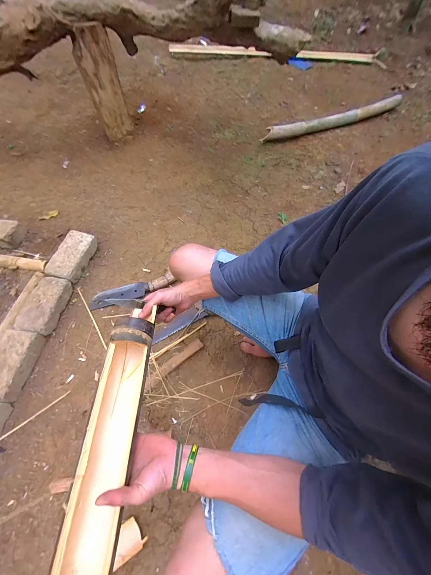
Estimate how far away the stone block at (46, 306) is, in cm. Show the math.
Opposite edges: (58, 278), (31, 332)
True span ≈ 22.0 cm
Span in pixels = √((58 − 31)² + (332 − 278)²) = 60 px
Focal length ≈ 230 px
Distance from the camera = focal length × true span ÷ span in pixels = 230 × 22.0 ÷ 60 = 84.3 cm
